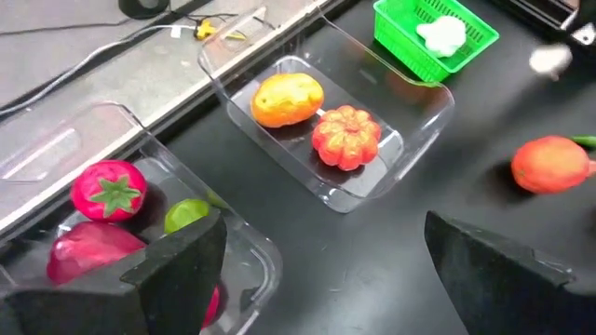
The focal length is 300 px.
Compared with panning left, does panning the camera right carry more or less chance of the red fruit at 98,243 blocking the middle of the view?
less
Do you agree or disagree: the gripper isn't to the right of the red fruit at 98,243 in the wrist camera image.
disagree
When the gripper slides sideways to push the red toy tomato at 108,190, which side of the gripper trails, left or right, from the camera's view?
right
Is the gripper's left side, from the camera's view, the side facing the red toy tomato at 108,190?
yes
